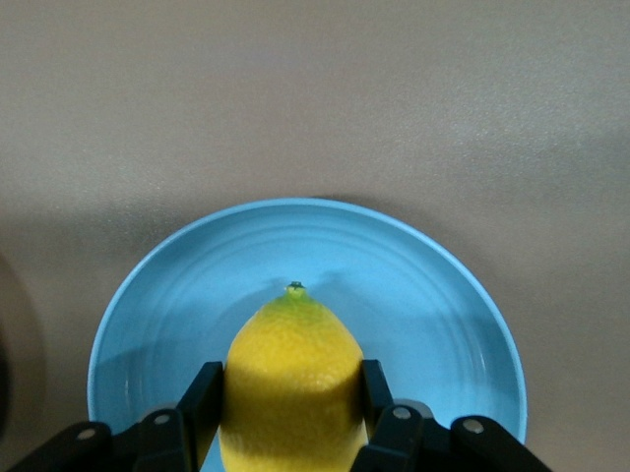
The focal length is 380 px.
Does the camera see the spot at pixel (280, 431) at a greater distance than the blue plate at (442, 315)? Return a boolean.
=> False
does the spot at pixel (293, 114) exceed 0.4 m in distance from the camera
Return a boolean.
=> False
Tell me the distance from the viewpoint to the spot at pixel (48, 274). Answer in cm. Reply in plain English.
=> From the lens, the spot at pixel (48, 274) is about 19.3 cm away.
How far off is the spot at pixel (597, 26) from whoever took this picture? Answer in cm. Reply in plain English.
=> The spot at pixel (597, 26) sits 16.0 cm from the camera.
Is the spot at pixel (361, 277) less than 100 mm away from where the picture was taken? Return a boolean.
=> False
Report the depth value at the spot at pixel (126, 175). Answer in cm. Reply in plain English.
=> Along the camera's viewing axis, the spot at pixel (126, 175) is 18.3 cm out.
